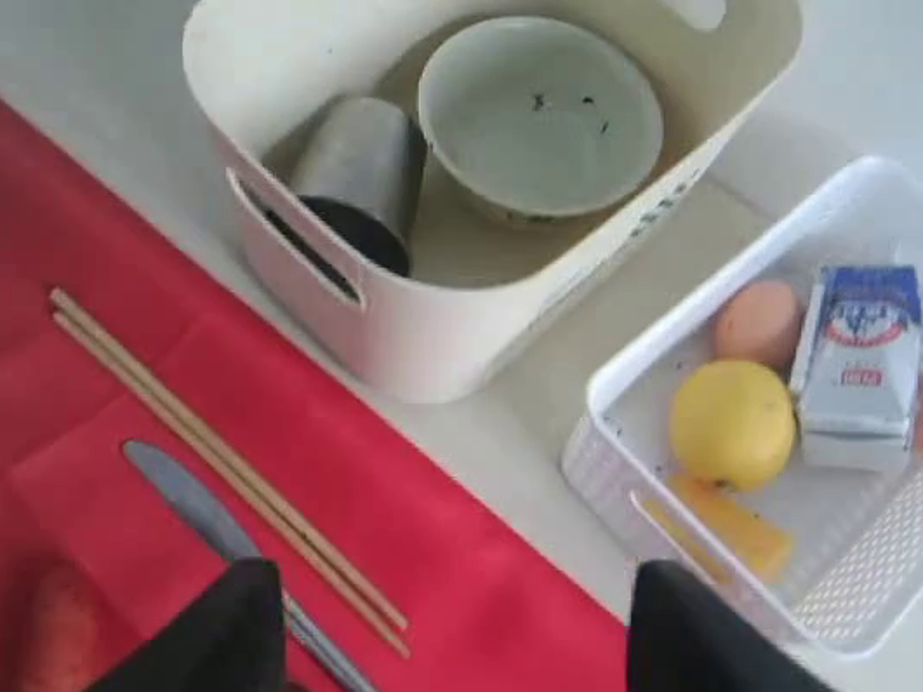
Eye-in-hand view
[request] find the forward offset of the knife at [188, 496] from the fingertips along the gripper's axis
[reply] Depth-wise, along the approach, the knife at [188, 496] lies in front of the fingers by 25.2 centimeters.
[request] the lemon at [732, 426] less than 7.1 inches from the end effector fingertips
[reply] no
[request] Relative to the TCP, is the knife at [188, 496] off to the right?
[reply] no
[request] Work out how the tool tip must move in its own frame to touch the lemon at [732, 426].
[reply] In the end effector's own frame, reaching the lemon at [732, 426] takes a move of 12.6 centimeters right, 7.9 centimeters down and 25.2 centimeters forward.
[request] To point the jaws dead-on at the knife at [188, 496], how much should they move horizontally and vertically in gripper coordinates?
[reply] In the end effector's frame, pointing the fingers straight at the knife at [188, 496] calls for a shift of 12.0 centimeters left and 11.2 centimeters down.
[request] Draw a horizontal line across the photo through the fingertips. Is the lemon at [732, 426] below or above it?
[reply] The lemon at [732, 426] appears above the fingertips in the photo.
